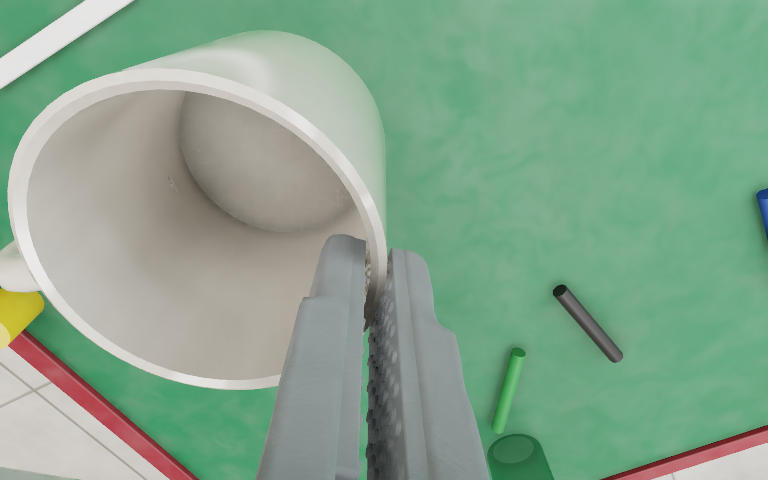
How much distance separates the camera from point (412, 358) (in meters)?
0.088

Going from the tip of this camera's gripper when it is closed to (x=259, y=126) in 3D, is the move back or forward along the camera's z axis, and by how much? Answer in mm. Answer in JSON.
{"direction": "forward", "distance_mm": 36}

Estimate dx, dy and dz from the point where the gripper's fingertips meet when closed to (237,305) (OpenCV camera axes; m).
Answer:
(-0.046, 0.021, 0.016)

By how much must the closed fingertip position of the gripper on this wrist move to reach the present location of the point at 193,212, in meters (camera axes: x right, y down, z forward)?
(-0.071, -0.013, 0.038)

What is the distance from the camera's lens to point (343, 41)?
0.356 m

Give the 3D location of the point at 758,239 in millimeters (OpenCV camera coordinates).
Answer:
(366, 0, 453)

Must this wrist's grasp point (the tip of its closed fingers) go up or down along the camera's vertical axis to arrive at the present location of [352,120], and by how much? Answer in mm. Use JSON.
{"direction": "up", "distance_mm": 34}

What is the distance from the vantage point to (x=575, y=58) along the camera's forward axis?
1.206 feet

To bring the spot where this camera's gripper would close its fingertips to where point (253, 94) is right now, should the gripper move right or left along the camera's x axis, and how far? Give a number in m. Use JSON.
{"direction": "left", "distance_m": 0.021}

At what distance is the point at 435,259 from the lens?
45.2 centimetres

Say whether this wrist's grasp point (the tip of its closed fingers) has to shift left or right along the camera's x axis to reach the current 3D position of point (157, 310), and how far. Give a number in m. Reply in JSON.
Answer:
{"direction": "left", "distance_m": 0.066}

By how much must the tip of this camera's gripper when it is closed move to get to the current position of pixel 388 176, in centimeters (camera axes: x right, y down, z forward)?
(0.9, -5.8, 26.3)

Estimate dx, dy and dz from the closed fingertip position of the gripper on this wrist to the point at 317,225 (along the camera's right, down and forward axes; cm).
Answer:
(-2.4, -0.8, 5.8)

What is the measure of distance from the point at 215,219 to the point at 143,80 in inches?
4.22

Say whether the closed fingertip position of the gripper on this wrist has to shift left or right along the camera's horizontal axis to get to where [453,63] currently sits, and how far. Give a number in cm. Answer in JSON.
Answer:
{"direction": "right", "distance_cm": 6.0}

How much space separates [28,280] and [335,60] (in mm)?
115

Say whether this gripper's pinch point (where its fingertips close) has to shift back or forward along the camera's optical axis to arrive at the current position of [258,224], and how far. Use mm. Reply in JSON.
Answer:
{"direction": "forward", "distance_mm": 58}

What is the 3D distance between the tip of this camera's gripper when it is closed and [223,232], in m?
0.076

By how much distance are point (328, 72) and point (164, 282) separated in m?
0.087

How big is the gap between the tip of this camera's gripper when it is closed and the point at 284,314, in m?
0.039
